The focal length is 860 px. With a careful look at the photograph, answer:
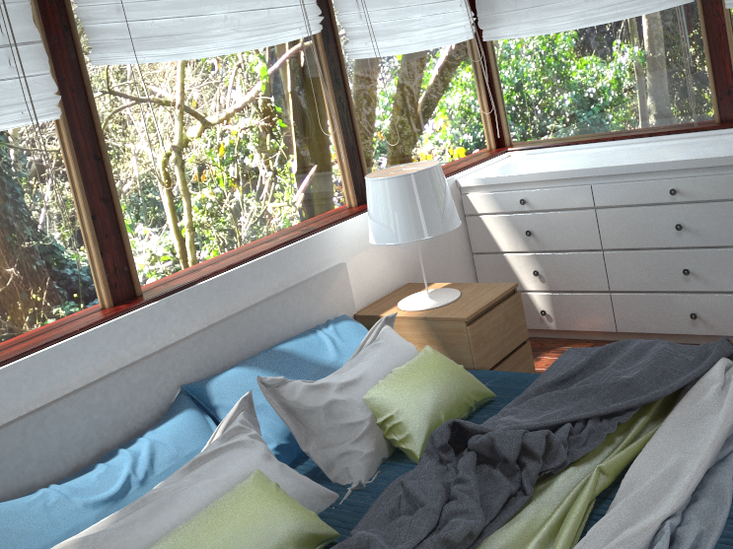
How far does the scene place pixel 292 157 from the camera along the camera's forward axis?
12.4 feet

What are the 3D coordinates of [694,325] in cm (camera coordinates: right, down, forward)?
(150, 24, 394)

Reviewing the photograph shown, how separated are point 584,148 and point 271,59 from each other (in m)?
1.88

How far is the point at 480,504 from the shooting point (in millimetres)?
2318

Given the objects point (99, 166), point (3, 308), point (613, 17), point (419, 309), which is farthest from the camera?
point (613, 17)

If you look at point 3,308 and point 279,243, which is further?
point 279,243

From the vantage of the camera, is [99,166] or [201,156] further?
[201,156]

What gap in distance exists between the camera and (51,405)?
2767 millimetres

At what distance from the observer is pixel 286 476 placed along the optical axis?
2.67m

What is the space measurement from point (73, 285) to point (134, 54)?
2.78 ft

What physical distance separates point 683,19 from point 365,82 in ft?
5.44

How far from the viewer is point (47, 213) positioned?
2902 millimetres

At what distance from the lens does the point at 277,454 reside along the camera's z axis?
9.80ft

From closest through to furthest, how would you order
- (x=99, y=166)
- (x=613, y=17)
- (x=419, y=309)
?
(x=99, y=166)
(x=419, y=309)
(x=613, y=17)

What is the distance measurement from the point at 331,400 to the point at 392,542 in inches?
29.9

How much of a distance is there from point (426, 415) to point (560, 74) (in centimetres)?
256

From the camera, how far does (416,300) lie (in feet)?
12.4

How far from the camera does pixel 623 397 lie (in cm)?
266

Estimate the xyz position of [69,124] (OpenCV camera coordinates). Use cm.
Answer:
(-101, -51, 297)

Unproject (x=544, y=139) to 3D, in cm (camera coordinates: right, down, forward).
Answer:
(103, -78, 489)

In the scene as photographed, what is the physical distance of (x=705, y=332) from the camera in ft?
12.8

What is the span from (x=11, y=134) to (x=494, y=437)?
5.88 feet
